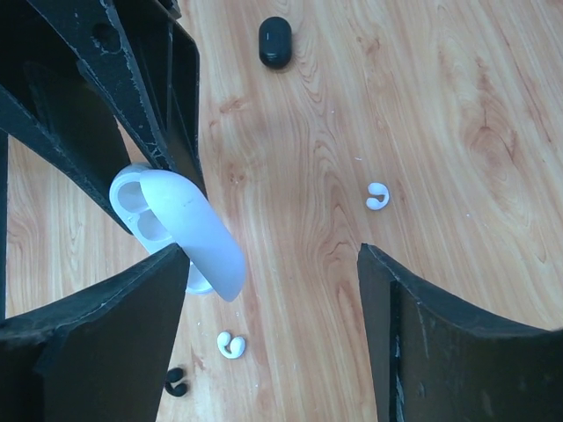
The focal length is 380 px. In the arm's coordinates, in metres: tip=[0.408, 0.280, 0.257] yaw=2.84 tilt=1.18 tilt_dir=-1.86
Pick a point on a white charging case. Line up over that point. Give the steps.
White charging case: pixel (164, 210)
Where the gripper would land: (292, 298)
Error right in the image ≈ -0.035 m
Error up in the image ≈ 0.013 m
Image right, in the arm's axes = (cos(yaw), sin(yaw)) = (cos(2.84), sin(2.84)) = (-0.955, 0.297)
Image up, in the arm's axes = (-sin(yaw), cos(yaw)) = (-0.297, -0.955)
Move = error right × image right + error up × image up = -0.035 × (-0.955, 0.297) + 0.013 × (-0.297, -0.955) = (0.030, -0.023) m
Goal = tip + move = (0.408, 0.280) + (0.030, -0.023) = (0.438, 0.257) m
Distance to move = √(0.030² + (-0.023)²) = 0.038 m
Lined up to begin with (within 0.02 m)? 0.038 ≥ 0.02, so no
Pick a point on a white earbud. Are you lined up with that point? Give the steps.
White earbud: pixel (237, 345)
Where the gripper would land: (292, 298)
Error right in the image ≈ -0.053 m
Error up in the image ≈ -0.044 m
Image right, in the arm's axes = (cos(yaw), sin(yaw)) = (cos(2.84), sin(2.84)) = (-0.955, 0.297)
Image up, in the arm's axes = (-sin(yaw), cos(yaw)) = (-0.297, -0.955)
Move = error right × image right + error up × image up = -0.053 × (-0.955, 0.297) + (-0.044) × (-0.297, -0.955) = (0.064, 0.026) m
Goal = tip + move = (0.408, 0.280) + (0.064, 0.026) = (0.472, 0.306) m
Distance to move = √(0.064² + 0.026²) = 0.069 m
Lined up (within 0.02 m)? 0.069 ≥ 0.02, so no
